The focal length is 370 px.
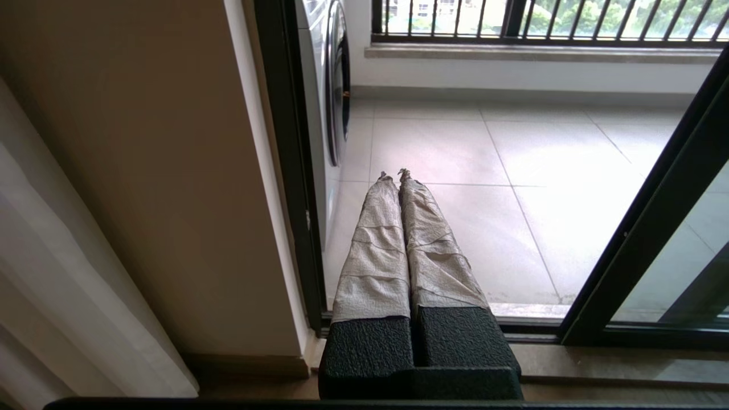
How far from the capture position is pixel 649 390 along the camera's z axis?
3.182 feet

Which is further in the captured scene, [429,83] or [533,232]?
[429,83]

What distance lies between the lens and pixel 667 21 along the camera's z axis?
2.381m

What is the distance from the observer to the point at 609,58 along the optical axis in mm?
2367

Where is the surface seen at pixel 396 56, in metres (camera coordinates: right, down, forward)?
(0.209, -0.990, 2.381)

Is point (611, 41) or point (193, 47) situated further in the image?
point (611, 41)

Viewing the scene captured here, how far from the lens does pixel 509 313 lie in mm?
1178

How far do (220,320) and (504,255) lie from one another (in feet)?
3.321

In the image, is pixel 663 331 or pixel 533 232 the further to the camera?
pixel 533 232

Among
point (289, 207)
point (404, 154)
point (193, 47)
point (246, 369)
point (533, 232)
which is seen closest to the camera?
point (193, 47)

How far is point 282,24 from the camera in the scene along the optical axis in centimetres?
51.1

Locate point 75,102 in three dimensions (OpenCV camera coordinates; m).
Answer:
(-0.405, -0.149, 0.514)

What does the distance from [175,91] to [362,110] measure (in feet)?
6.567

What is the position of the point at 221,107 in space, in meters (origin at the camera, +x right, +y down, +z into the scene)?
(-0.194, -0.139, 0.502)

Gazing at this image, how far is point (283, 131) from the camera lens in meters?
0.627

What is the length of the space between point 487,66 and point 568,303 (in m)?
1.744

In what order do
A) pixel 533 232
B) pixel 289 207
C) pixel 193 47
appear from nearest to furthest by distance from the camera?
pixel 193 47
pixel 289 207
pixel 533 232

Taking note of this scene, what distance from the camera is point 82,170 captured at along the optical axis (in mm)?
598

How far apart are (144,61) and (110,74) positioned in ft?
0.189

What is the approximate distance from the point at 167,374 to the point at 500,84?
247.7 centimetres

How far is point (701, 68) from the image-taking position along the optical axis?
2372mm

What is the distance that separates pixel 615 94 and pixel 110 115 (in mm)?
2964

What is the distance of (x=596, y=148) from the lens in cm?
202.5
